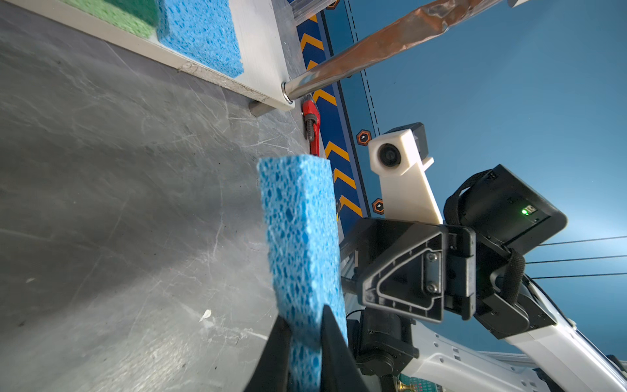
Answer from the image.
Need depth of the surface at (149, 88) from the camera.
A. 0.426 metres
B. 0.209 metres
B. 0.209 metres
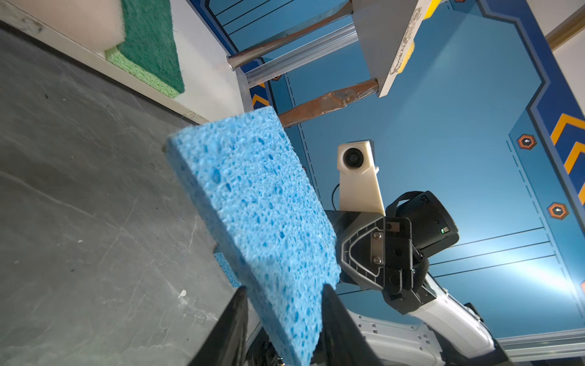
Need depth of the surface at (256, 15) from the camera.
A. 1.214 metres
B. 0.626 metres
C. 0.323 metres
B. 0.626 metres
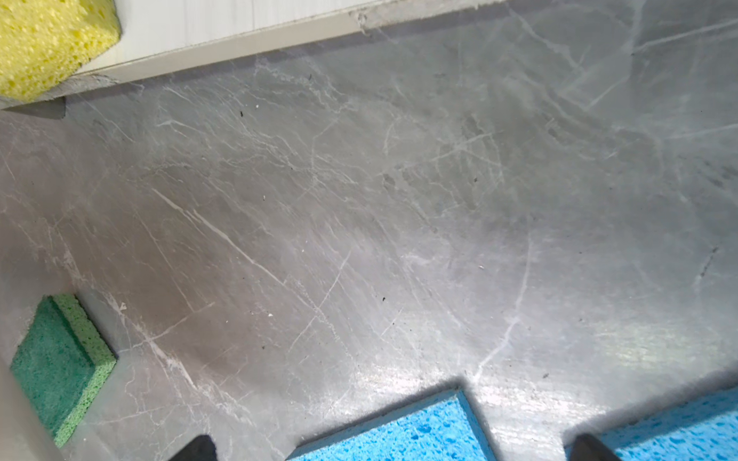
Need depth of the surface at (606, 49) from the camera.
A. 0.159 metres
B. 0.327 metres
A. 0.159 metres
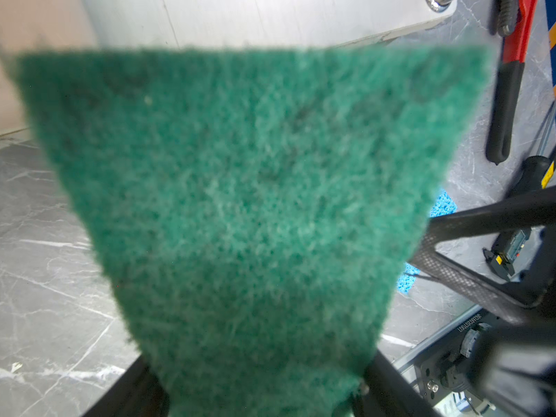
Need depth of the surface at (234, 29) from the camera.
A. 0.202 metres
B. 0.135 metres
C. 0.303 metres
B. 0.135 metres
